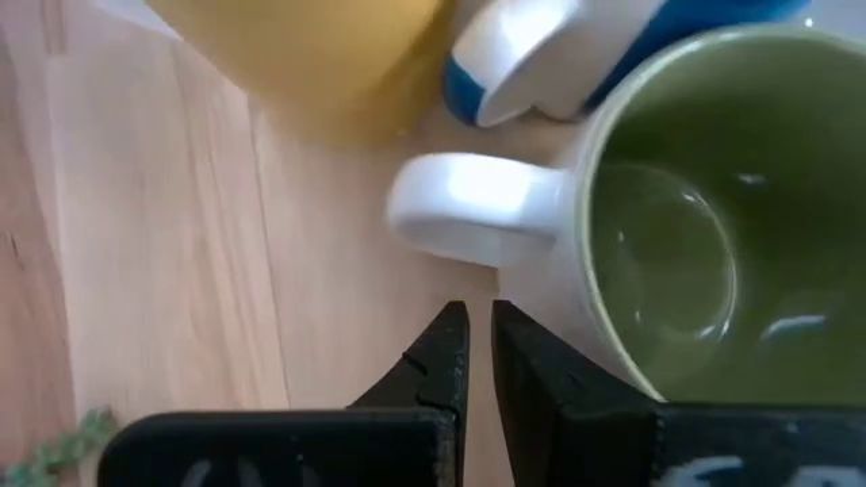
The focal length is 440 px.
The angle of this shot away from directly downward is 8 degrees.
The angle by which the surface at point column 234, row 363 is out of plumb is 90 degrees.
